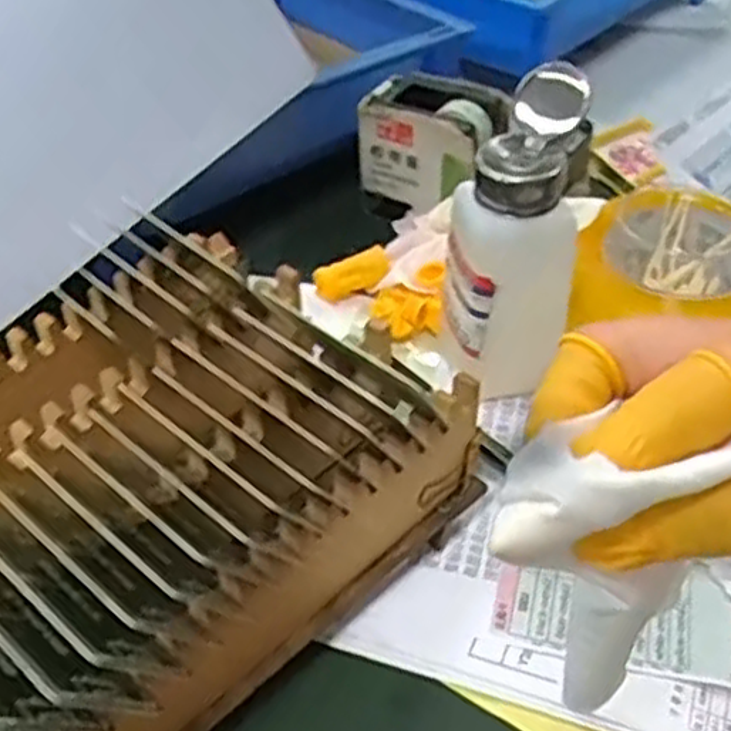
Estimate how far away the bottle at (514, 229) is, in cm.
44.0
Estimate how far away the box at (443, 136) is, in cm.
57.0
